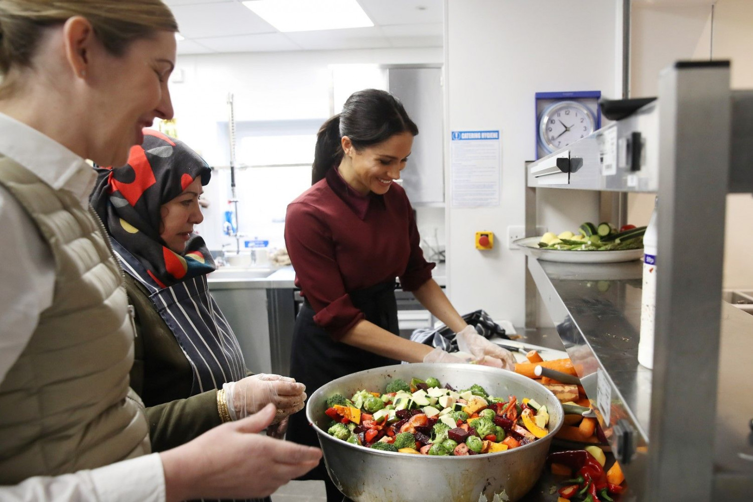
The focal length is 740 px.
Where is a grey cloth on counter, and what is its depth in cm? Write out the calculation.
Pixel: (449, 335)
Edge pixels: (412, 340), (498, 324)
Span in pixels = √((498 - 412)² + (340 - 324)²) = 87 px
True span ≈ 29.4 cm
Distance from the camera = focal length × true span / span in pixels = 740 × 29.4 / 87 = 250.1 cm
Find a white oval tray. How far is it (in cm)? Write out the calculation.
Pixel: (576, 255)
Edge pixels: (513, 243), (639, 258)
Span in pixels = √((639 - 513)² + (258 - 243)²) = 127 px
True span ≈ 33.0 cm
Distance from the camera = focal length × true span / span in pixels = 740 × 33.0 / 127 = 192.3 cm
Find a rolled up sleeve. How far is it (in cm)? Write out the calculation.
Pixel: (319, 270)
Edge pixels: (293, 204), (343, 335)
Span in pixels = √((343 - 293)² + (335 - 204)²) = 140 px
True span ≈ 37.6 cm
Distance from the camera = focal length × true span / span in pixels = 740 × 37.6 / 140 = 198.7 cm
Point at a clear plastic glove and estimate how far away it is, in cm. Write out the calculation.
Pixel: (263, 395)
Edge pixels: (225, 396), (305, 394)
Span in pixels = √((305 - 225)² + (396 - 394)²) = 80 px
True span ≈ 16.8 cm
Distance from the camera = focal length × true span / span in pixels = 740 × 16.8 / 80 = 155.4 cm
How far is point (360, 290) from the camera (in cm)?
208.8
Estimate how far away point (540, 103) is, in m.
2.705
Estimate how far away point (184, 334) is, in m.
1.614
